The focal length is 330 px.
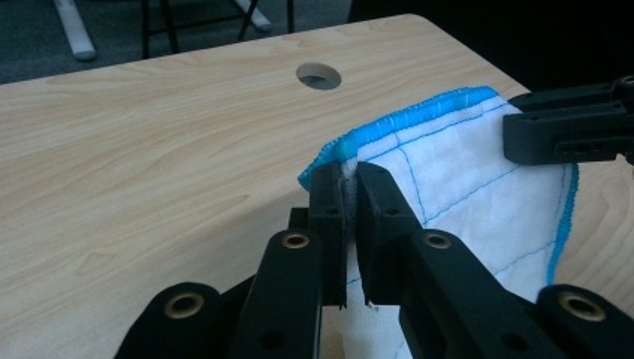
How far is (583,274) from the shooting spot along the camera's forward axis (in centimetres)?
25.1

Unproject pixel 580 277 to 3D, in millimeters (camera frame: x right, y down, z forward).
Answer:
(204, 75, 249)

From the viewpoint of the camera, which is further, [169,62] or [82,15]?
[82,15]

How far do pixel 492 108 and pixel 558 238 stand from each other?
85 millimetres

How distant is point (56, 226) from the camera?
0.662ft

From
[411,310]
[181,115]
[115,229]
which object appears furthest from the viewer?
[181,115]

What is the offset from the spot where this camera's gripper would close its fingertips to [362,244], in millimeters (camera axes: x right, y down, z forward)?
(2, 10, -27)

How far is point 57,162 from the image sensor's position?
230mm

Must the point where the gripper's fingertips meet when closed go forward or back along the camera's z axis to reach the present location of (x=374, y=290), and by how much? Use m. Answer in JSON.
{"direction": "back", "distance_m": 0.037}

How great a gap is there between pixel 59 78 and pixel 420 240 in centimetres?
34.1

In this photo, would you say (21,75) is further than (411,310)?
Yes

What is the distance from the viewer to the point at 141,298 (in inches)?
7.31

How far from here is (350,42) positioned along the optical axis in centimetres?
40.7

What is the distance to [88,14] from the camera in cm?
138.0

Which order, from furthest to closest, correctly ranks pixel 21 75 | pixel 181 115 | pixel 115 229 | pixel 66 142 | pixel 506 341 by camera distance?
pixel 21 75 > pixel 181 115 > pixel 66 142 > pixel 115 229 > pixel 506 341

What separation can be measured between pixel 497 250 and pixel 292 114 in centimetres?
21.0

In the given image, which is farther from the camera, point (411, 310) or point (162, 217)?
point (162, 217)

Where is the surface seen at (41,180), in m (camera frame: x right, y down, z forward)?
(-0.188, 0.000, 0.219)

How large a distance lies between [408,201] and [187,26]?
60.47 inches

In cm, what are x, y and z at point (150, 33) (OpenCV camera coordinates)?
(-60.5, -53.0, 116.8)

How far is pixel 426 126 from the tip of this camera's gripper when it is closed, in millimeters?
44

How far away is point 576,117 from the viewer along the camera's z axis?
0.13 meters

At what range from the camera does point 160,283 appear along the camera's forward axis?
19.2 cm

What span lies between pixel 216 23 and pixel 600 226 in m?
1.58

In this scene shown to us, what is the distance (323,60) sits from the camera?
37.1cm

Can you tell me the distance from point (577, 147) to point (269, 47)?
318mm

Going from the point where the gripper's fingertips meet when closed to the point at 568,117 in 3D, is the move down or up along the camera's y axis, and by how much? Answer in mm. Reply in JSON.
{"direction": "up", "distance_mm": 32}
